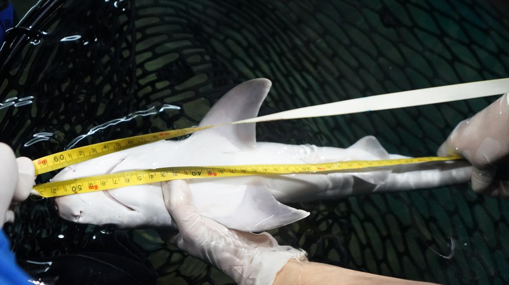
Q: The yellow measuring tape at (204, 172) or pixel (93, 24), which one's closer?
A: yellow measuring tape at (204, 172)
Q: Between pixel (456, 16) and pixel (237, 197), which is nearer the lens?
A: pixel (237, 197)
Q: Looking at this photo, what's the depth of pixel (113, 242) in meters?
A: 0.521
